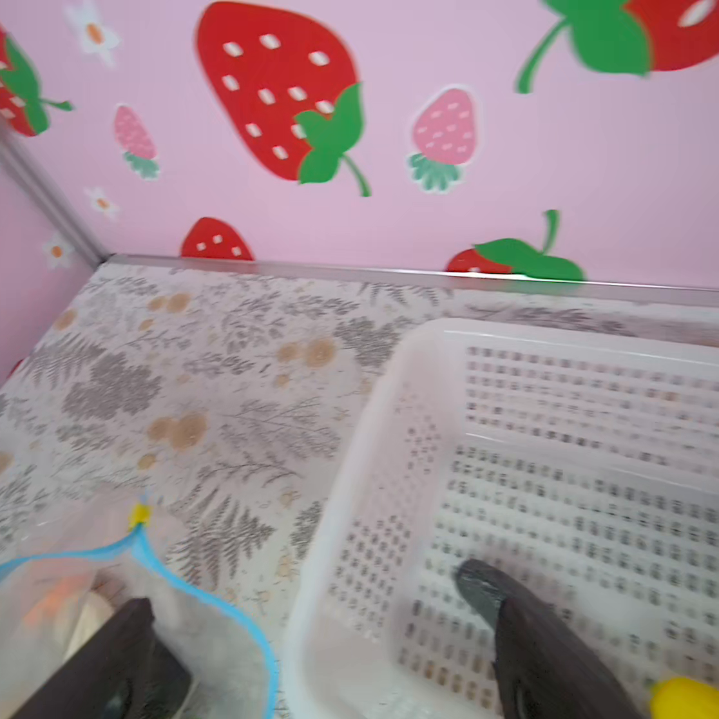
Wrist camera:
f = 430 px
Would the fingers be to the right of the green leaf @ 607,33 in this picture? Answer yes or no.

no

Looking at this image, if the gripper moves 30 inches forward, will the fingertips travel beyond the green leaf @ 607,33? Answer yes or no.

yes

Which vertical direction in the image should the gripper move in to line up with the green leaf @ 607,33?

up

